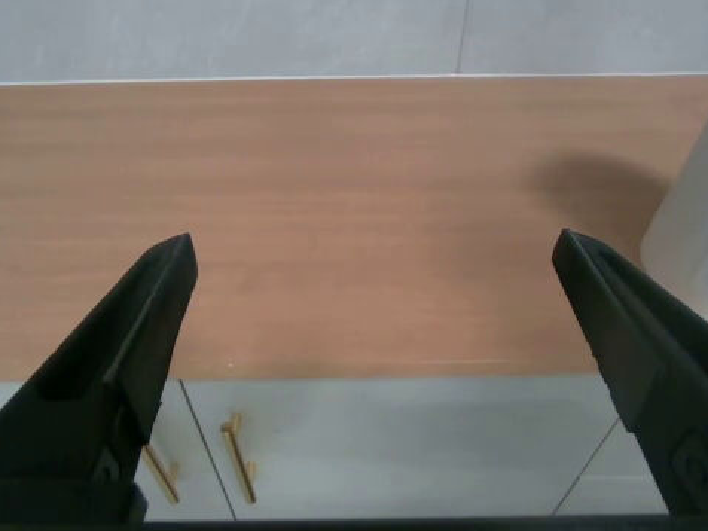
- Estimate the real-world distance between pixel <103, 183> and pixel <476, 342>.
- 0.469 m
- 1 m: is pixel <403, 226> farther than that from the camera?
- Nope
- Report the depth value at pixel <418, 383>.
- 0.401 m
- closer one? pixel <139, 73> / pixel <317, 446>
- Pixel <317, 446>
